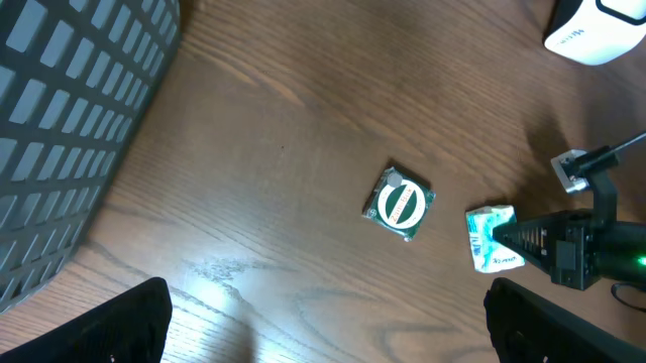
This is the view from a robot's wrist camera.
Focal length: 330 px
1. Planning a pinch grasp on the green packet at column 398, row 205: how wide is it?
0.066m
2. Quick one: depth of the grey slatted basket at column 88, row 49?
0.210m
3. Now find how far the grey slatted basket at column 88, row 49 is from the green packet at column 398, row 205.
0.311m
